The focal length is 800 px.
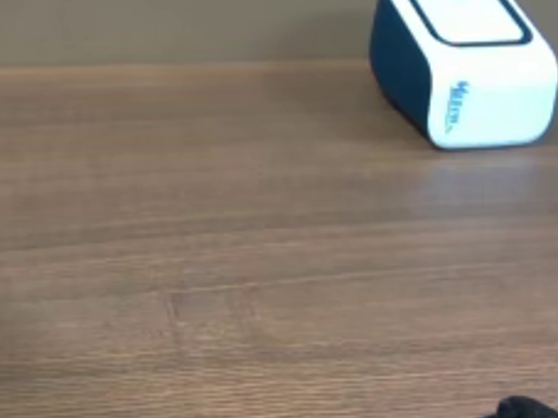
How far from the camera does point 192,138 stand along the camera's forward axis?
1.713 ft

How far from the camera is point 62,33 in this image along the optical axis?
0.590 metres

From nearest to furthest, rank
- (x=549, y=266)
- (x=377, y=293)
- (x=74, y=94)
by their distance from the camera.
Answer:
1. (x=377, y=293)
2. (x=549, y=266)
3. (x=74, y=94)

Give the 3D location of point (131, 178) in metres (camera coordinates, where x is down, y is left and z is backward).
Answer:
(-0.018, 0.089, -0.471)

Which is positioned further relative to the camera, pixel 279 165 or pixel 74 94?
pixel 74 94

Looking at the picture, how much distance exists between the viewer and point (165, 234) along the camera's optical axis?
42.8 centimetres

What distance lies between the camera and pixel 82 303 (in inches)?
14.63

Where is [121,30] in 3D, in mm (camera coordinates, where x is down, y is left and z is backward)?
(-139, 122, -604)

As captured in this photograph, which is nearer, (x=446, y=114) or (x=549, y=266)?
(x=549, y=266)

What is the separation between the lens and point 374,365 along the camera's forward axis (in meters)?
0.369

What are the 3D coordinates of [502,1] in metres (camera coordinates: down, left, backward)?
(-0.142, -0.147, -0.575)

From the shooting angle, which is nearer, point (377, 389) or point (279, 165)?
point (377, 389)

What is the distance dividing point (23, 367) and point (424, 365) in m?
0.175

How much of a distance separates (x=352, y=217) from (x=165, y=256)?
0.114 metres

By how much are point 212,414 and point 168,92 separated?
0.302 metres

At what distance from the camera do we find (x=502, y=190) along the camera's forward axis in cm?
51.4

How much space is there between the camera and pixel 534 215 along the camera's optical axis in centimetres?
49.6

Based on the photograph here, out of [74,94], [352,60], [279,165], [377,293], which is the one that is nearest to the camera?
[377,293]

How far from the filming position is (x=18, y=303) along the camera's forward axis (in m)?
0.364

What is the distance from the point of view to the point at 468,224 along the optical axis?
0.476 meters

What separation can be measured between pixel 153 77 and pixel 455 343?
0.309m

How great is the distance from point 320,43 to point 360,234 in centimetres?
25.4

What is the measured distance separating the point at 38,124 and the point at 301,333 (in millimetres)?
242
